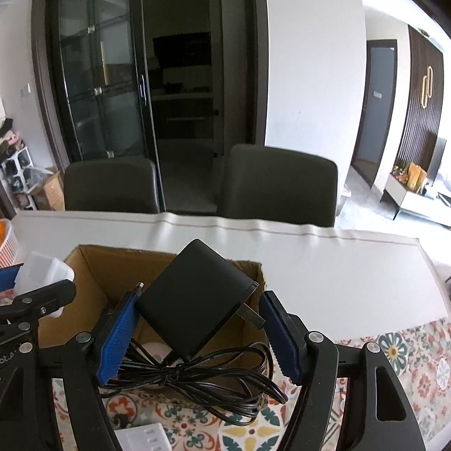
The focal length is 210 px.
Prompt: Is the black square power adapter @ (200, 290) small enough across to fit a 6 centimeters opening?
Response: yes

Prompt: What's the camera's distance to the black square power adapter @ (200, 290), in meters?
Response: 0.100 meters

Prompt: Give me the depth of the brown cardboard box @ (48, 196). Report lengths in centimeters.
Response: 143.2 centimeters

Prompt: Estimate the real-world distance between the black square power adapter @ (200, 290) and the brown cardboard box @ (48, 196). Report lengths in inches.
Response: 73.4 inches

